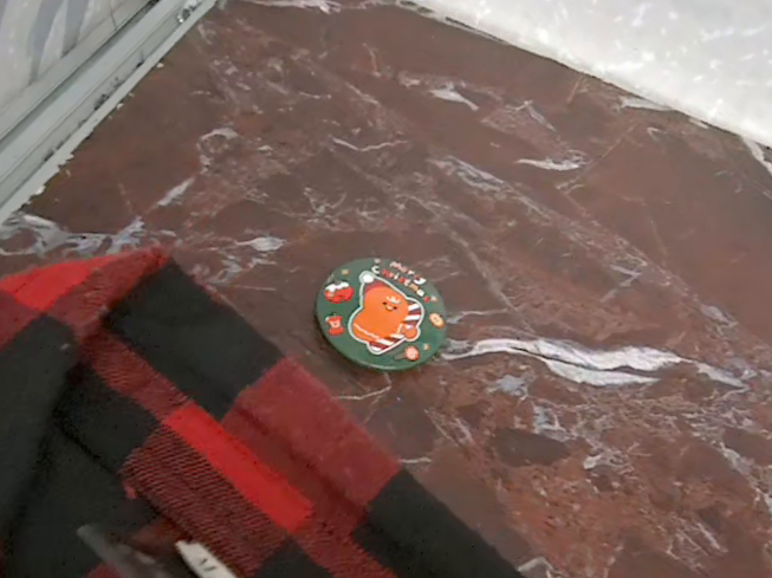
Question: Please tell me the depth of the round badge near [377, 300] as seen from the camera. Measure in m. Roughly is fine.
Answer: 0.30 meters

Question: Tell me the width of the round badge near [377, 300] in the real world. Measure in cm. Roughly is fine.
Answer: 5 centimeters

